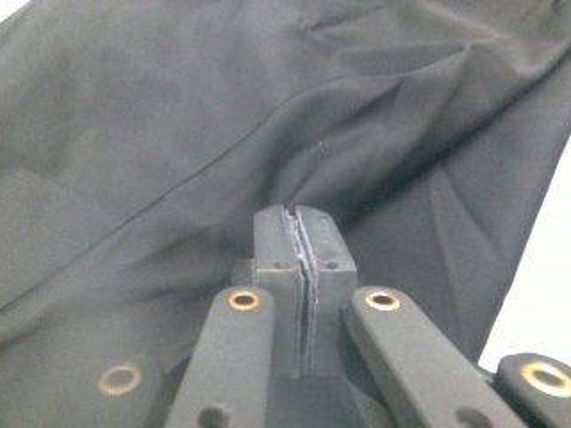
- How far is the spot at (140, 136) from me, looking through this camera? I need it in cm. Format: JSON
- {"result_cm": 16}
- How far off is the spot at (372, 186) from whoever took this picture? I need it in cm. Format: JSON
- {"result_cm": 14}
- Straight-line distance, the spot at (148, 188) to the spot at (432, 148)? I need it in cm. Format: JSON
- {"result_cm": 11}
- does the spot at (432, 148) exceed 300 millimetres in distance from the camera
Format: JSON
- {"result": false}
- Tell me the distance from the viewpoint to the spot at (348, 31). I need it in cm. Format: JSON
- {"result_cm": 17}
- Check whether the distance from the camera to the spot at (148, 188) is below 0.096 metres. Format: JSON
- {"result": false}
